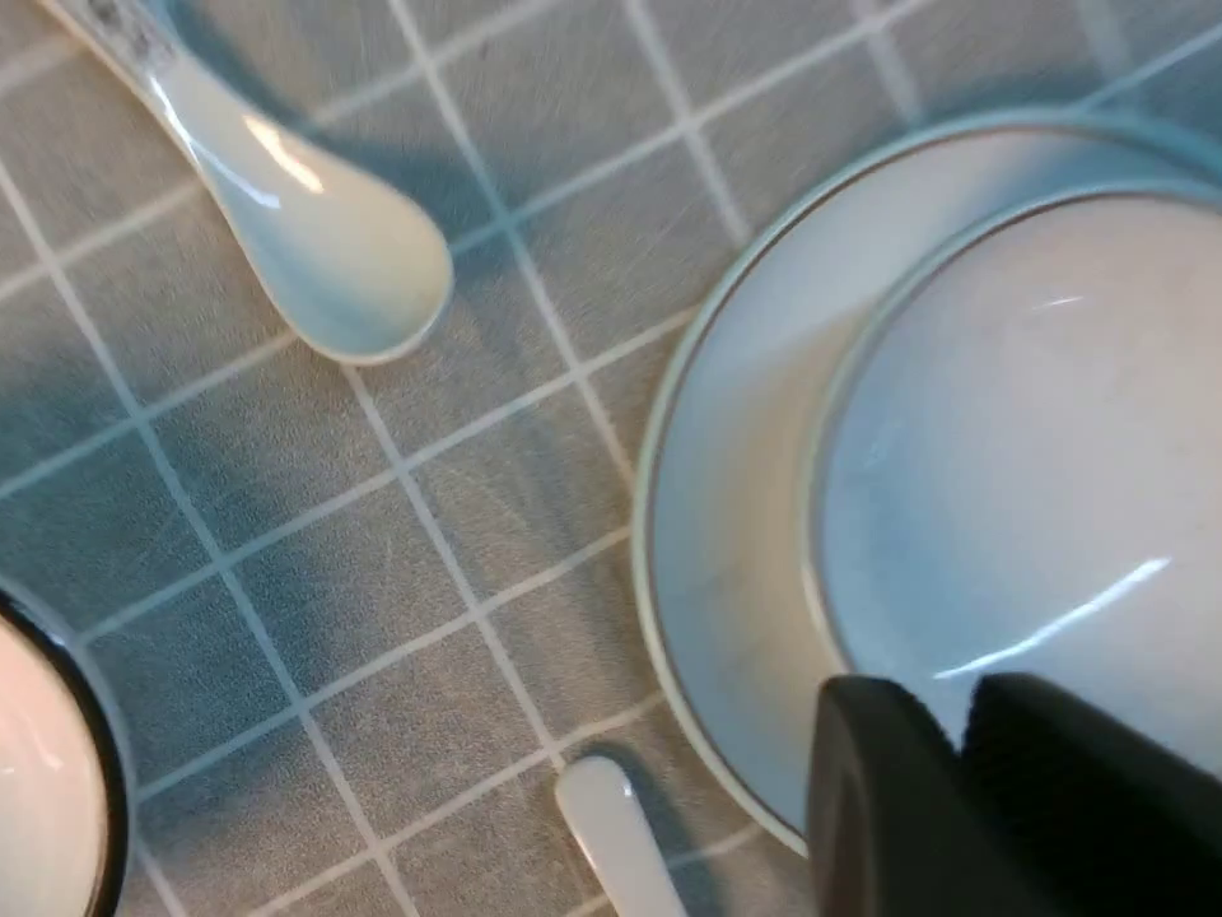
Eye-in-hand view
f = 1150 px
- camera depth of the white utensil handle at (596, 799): 28.3 cm.
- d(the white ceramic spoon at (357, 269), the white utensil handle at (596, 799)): 14.0 cm.
